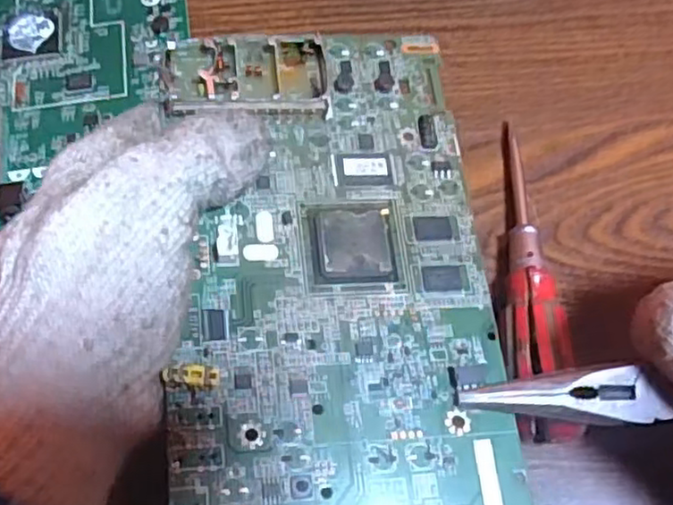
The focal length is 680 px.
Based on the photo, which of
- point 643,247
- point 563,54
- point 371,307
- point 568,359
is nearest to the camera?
point 371,307

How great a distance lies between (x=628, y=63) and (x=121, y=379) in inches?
10.84

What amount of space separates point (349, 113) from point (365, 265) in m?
0.059

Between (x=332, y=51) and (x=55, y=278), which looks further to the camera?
(x=332, y=51)

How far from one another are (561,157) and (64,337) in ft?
0.747

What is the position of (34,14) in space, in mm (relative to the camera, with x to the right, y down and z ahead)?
(-148, -117, 327)

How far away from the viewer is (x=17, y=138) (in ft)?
0.973

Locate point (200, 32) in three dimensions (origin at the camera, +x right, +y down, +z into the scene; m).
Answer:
(-0.066, -0.107, 0.330)

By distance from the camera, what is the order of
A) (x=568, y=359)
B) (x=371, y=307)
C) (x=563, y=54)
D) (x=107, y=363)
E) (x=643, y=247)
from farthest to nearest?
(x=563, y=54), (x=643, y=247), (x=568, y=359), (x=371, y=307), (x=107, y=363)

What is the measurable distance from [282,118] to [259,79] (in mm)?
16

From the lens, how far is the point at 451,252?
0.744 ft

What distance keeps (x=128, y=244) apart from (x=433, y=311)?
0.320 ft

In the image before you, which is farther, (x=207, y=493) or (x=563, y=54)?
(x=563, y=54)

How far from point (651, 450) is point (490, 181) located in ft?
0.405

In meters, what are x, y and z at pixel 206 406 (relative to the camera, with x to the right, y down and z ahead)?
(-0.038, 0.044, 0.190)

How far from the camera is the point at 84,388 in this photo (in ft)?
0.542

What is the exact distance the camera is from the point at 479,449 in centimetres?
20.2

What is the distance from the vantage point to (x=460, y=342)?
0.214 m

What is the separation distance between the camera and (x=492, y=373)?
0.690ft

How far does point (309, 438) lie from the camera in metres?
0.193

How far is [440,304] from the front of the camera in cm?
21.9

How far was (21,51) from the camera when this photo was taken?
12.51 inches

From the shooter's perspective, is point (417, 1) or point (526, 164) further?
point (417, 1)
